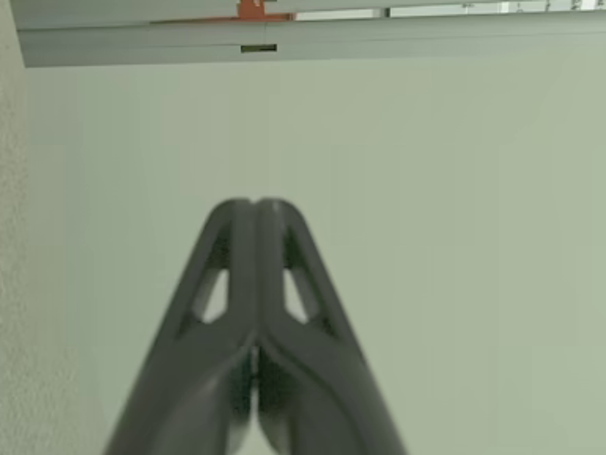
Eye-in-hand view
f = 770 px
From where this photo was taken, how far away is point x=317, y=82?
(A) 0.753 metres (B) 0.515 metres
(A) 0.753 metres
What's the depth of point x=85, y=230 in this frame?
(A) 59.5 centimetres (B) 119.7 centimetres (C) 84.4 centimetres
(C) 84.4 centimetres
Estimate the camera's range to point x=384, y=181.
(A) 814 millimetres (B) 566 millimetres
(A) 814 millimetres
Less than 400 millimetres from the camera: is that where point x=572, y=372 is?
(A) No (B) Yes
(A) No
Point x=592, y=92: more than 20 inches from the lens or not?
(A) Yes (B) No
(A) Yes
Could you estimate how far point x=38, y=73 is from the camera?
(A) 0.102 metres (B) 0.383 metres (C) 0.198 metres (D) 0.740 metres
(D) 0.740 metres
